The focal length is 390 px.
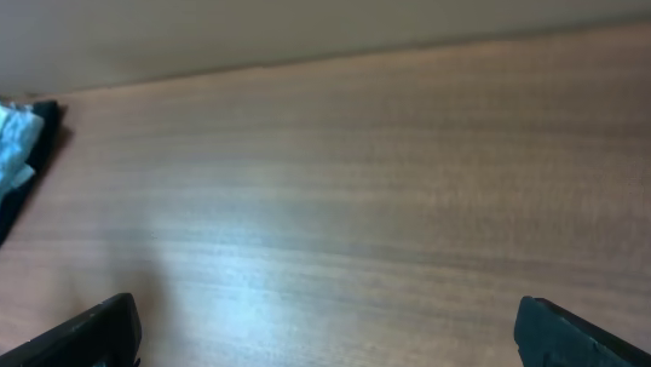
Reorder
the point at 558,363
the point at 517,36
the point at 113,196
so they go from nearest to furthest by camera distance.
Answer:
the point at 558,363 < the point at 517,36 < the point at 113,196

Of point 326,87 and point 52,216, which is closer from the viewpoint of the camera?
point 326,87

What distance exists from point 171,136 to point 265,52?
16.5 centimetres

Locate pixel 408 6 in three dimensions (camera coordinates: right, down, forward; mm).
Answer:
(79, -169, 366)

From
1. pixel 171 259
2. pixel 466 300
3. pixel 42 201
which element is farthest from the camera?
pixel 42 201

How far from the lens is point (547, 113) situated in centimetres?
33.8

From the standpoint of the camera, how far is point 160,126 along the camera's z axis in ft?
1.729

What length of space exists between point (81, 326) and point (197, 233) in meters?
0.368

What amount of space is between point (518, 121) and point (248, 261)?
0.938ft

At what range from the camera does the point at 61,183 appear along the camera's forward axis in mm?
559

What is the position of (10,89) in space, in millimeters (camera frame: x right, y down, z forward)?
(-544, -163, 681)

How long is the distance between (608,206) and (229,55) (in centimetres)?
42.8

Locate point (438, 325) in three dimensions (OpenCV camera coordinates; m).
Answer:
(0.088, 0.110, 0.305)

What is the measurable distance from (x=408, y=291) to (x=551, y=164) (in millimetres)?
159

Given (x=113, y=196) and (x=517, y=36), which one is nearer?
(x=517, y=36)

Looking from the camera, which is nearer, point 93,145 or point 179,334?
point 179,334

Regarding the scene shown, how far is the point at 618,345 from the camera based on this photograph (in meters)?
0.067

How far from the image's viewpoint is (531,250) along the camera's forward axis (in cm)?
30.1

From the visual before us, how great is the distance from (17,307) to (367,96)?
492mm

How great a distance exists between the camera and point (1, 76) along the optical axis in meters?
0.642

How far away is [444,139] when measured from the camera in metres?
0.365

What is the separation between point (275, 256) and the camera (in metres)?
0.384

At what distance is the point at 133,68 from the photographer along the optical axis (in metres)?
0.552
